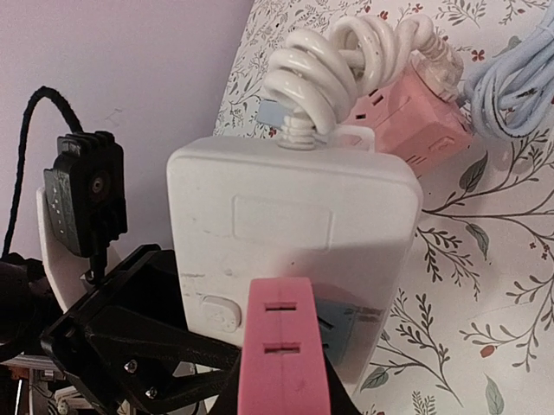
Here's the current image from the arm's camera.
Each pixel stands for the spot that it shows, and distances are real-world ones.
Point (415, 33) lies at a distance from point (74, 10) of about 64.5 centimetres.
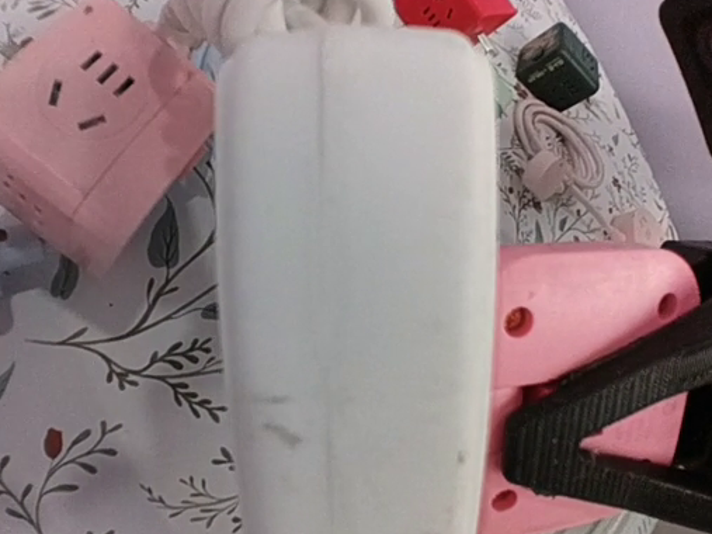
Point (346, 502) lies at a distance from point (591, 264) of about 6.2 centimetres.
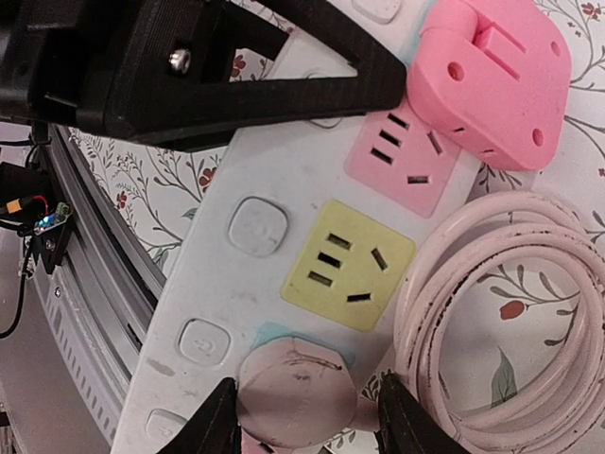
Point (399, 426) lies at a distance from point (308, 45) of about 10.9 centimetres.
